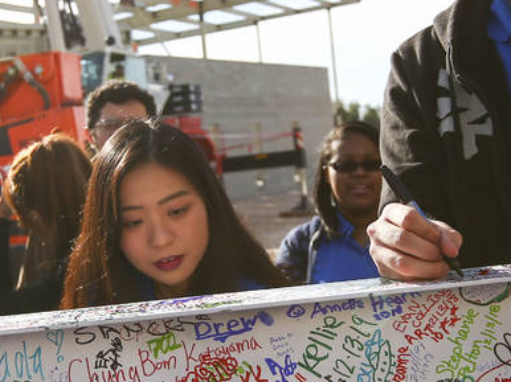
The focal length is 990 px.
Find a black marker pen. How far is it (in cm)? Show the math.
Position in the image: (417, 208)
Edge pixels: (384, 165), (462, 274)
Size in pixels = √((462 − 384)² + (274 − 165)²) = 134 px
Actual size ≈ 14.6 cm
Distance from the camera = focal length × actual size ÷ size in pixels = 990 × 14.6 ÷ 134 = 107.9 cm
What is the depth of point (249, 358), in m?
0.957
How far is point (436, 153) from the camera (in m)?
1.204
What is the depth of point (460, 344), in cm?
97.1
